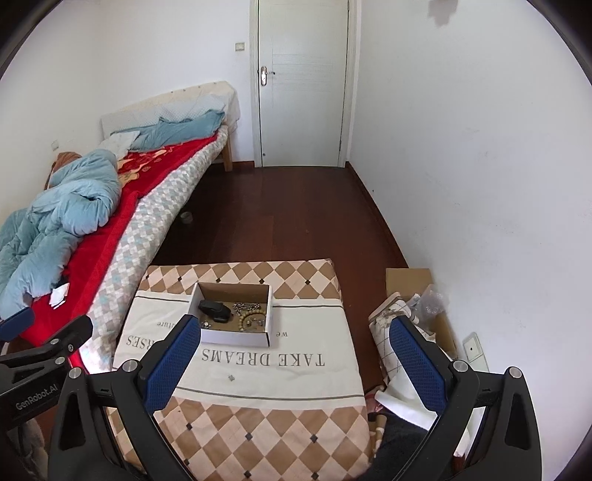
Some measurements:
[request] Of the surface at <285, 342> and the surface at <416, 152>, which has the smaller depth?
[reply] Between the surface at <285, 342> and the surface at <416, 152>, the one that comes first in depth is the surface at <285, 342>.
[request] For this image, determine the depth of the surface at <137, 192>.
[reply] The surface at <137, 192> sits 0.829 metres from the camera.
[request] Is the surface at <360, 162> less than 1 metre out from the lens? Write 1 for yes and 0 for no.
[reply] 0
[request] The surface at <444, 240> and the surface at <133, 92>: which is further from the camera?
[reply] Comparing the surface at <444, 240> with the surface at <133, 92>, the object at greater depth is the surface at <133, 92>.
